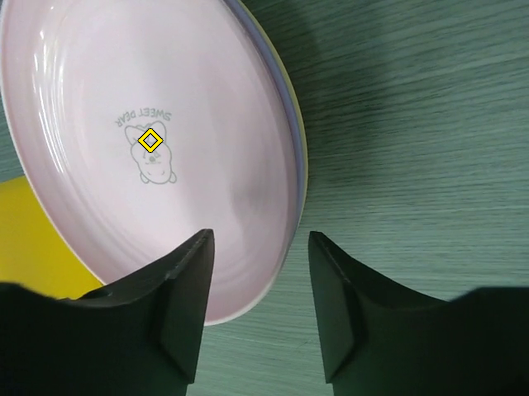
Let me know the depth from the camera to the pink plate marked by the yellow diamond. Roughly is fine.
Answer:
roughly 19cm
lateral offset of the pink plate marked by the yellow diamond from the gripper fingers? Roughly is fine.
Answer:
left: 6cm
